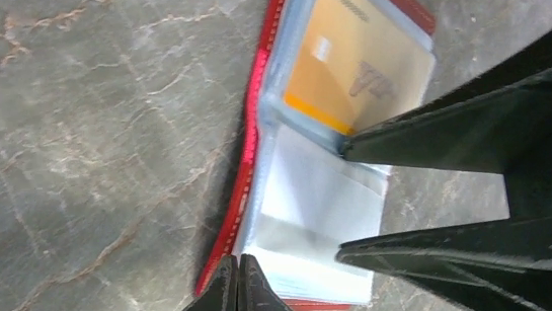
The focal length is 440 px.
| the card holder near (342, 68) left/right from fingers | right by 4.3 cm |
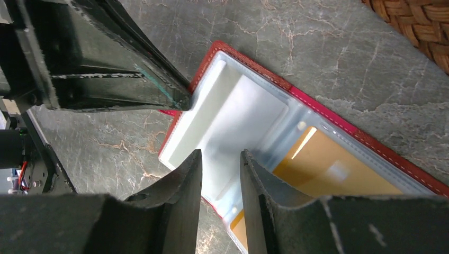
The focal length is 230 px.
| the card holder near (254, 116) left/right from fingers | right by 2.2 cm |
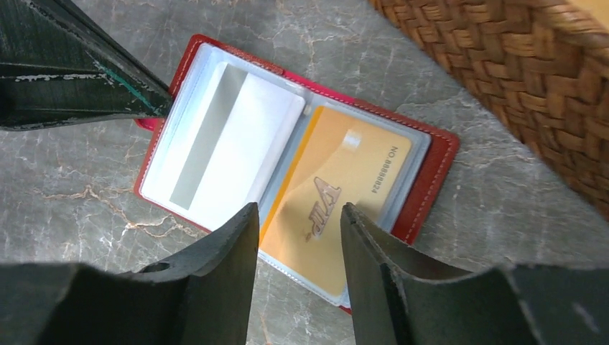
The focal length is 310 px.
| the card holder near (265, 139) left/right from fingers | left by 1.9 cm |
